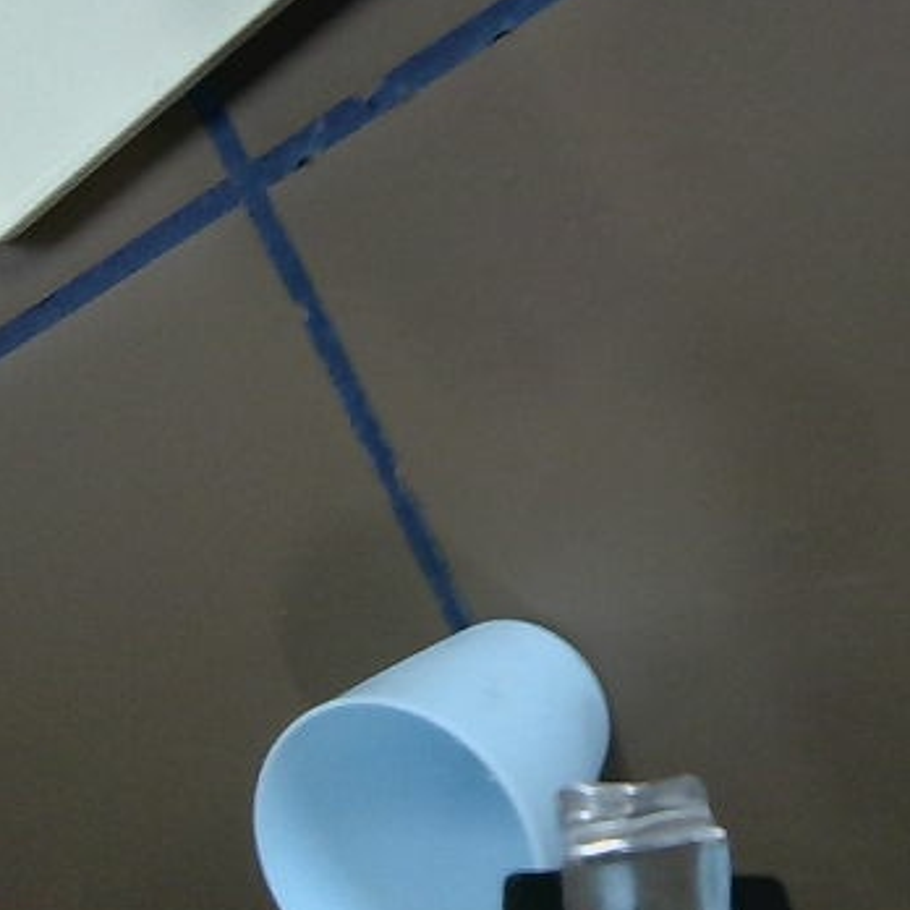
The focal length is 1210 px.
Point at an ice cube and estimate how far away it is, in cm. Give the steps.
Position in the image: (639, 843)
Opposite edges: (563, 852), (730, 852)
Size in pixels = 730 - 563 = 167 px
Real size ~ 2.1 cm
Depth = focal length * real size / size in pixels = 1210 * 2.1 / 167 = 15.2 cm
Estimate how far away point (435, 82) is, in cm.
35.2
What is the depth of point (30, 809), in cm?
44.5
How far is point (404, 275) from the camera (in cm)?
36.3
